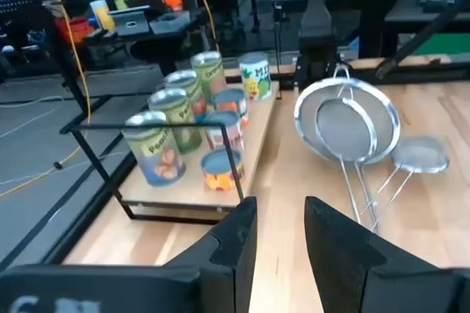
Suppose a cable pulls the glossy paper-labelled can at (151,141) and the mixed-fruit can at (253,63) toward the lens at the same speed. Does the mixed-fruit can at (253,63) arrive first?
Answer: no
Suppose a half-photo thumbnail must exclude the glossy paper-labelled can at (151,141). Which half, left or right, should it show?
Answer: right
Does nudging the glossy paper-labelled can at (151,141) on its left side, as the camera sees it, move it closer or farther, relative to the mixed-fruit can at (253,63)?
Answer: closer
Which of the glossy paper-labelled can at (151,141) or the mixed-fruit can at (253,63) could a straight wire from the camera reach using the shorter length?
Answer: the glossy paper-labelled can
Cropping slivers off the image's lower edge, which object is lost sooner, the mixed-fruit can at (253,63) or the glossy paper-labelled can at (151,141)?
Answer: the glossy paper-labelled can
